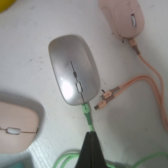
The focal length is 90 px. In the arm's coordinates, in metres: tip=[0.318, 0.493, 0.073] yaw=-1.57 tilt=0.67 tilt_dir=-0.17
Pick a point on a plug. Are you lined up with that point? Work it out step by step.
Plug: at (86, 109)
Where the gripper would land if lowered vertically: (86, 124)
Error right in the picture ≈ -0.001 m
Error up in the picture ≈ 0.022 m
Picture right, in the arm's axes = (cos(yaw), sin(yaw)) = (cos(-1.57), sin(-1.57)) = (0.001, -1.000)
Picture up, in the arm's axes = (-sin(yaw), cos(yaw)) = (1.000, 0.001)
Move = error right * picture right + error up * picture up = -0.001 * (0.001, -1.000) + 0.022 * (1.000, 0.001) = (0.022, 0.001) m
Goal = tip + move = (0.318, 0.493) + (0.022, 0.001) = (0.340, 0.494) m
Length of the move = sqrt(0.022^2 + 0.001^2) = 0.022 m
Lined up (within 0.02 m)? 0.022 >= 0.02, so no
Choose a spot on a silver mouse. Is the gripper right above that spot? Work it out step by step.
Silver mouse: at (73, 69)
Where the gripper would land if lowered vertically: (86, 124)
Error right in the picture ≈ -0.022 m
Error up in the picture ≈ 0.077 m
Picture right, in the arm's axes = (cos(yaw), sin(yaw)) = (cos(-1.57), sin(-1.57)) = (0.001, -1.000)
Picture up, in the arm's axes = (-sin(yaw), cos(yaw)) = (1.000, 0.001)
Move = error right * picture right + error up * picture up = -0.022 * (0.001, -1.000) + 0.077 * (1.000, 0.001) = (0.077, 0.022) m
Goal = tip + move = (0.318, 0.493) + (0.077, 0.022) = (0.395, 0.515) m
Length of the move = sqrt(0.077^2 + 0.022^2) = 0.080 m
Lined up (within 0.02 m)? 0.080 >= 0.02, so no
